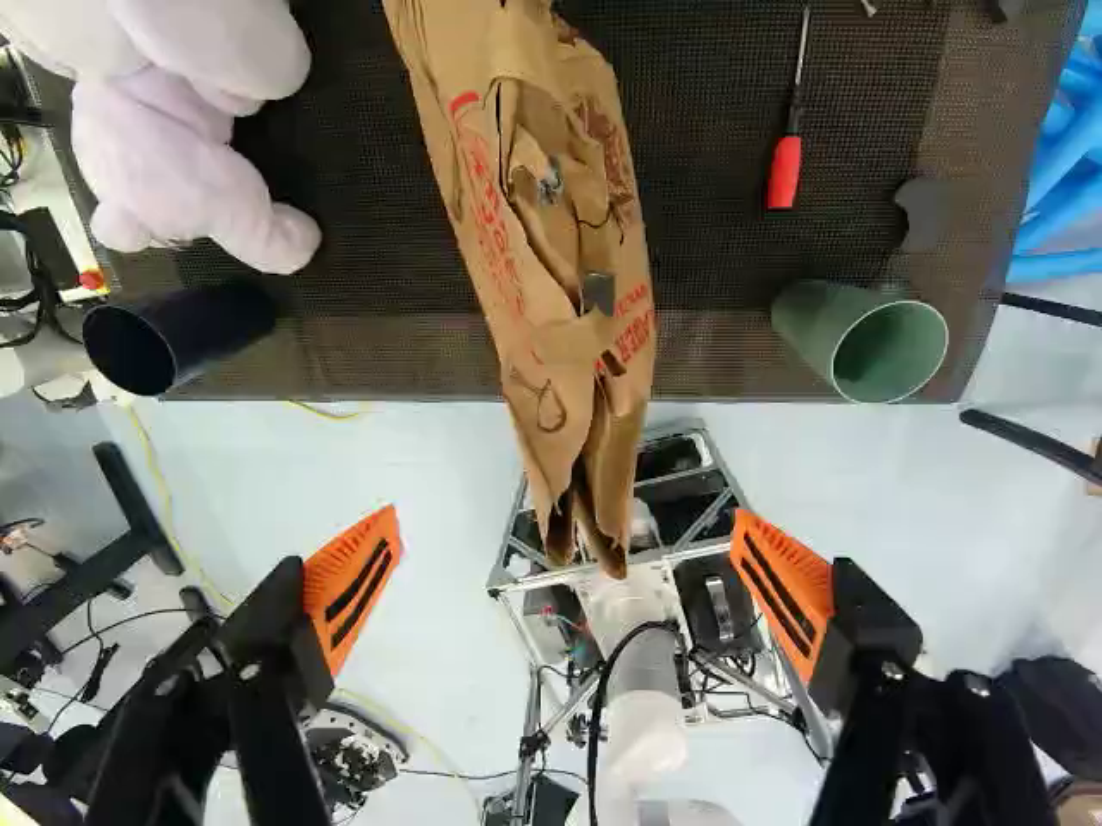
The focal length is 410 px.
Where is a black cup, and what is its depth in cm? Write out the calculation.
Location: (147, 362)
Endpoints: (173, 293), (190, 379)
Apparent size = sqrt((190 - 173)**2 + (379 - 293)**2) = 88 px
Actual size ~ 8.8 cm
Distance from the camera = focal length * actual size / apparent size = 410 * 8.8 / 88 = 41.0 cm
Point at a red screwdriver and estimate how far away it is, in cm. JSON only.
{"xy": [786, 155], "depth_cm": 39.0}
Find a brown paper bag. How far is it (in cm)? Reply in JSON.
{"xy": [519, 98], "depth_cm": 15.3}
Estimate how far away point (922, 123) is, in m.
0.386
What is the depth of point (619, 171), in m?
0.378
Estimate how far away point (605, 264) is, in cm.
32.0
